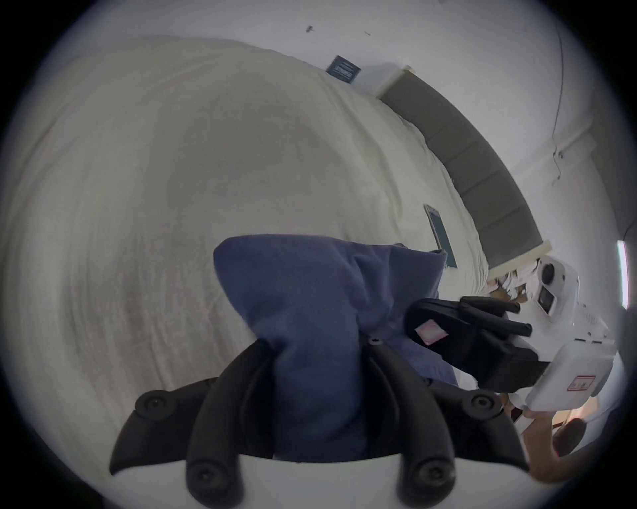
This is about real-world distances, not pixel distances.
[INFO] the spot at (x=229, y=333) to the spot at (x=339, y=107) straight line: 494 millimetres.
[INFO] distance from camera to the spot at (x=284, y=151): 196 millimetres.
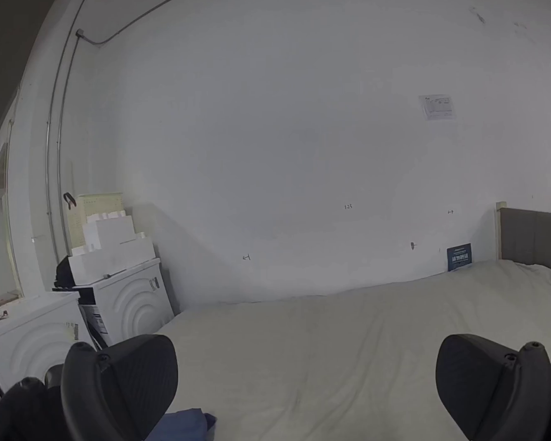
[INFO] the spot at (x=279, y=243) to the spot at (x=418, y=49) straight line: 1533 millimetres.
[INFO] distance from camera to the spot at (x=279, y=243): 1356 millimetres.
